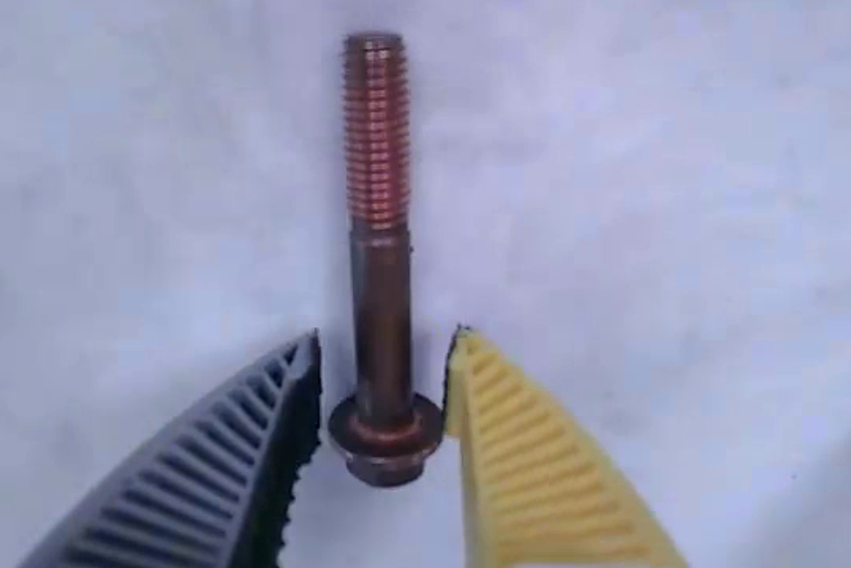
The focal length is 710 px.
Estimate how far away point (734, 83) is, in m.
0.12
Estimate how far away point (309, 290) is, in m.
0.13
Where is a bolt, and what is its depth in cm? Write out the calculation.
Pixel: (382, 225)
Edges: (385, 34), (385, 488)
Span in pixels = 488 - 34 = 454 px
Real span: about 7.6 cm
Depth = focal length * real span / span in pixels = 710 * 7.6 / 454 = 11.9 cm
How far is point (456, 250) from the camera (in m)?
0.13
